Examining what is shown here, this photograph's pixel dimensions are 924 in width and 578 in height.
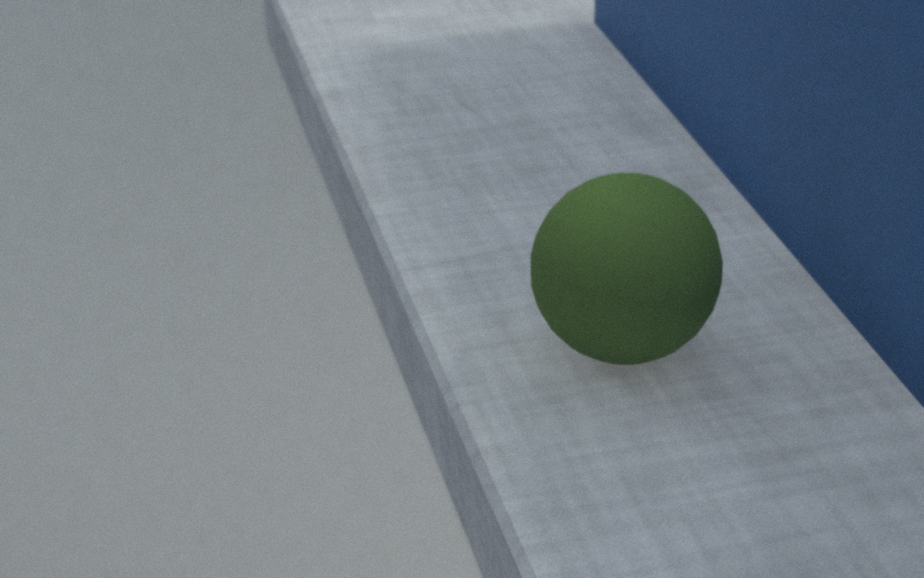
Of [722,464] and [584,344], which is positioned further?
[584,344]

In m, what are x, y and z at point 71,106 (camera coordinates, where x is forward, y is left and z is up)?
(3.018, 0.781, 0.365)

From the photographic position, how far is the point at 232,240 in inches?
97.54

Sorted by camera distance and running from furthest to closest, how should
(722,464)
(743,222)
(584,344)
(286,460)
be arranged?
(286,460), (743,222), (584,344), (722,464)

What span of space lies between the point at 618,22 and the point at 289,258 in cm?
192.9

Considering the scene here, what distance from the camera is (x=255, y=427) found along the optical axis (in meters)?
1.998

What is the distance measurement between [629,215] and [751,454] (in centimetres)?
5.6

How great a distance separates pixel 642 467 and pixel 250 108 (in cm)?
273.3

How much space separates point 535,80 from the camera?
49.7 cm

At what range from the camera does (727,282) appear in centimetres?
37.4

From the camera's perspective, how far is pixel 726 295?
368mm

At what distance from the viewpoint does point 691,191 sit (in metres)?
0.420

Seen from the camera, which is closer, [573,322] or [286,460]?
[573,322]

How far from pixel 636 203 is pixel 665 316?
25 mm

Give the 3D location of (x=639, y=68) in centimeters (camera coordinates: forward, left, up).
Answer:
(49.7, -5.8, 7.3)

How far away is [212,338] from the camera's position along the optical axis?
2203 mm

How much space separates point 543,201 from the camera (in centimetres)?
41.7
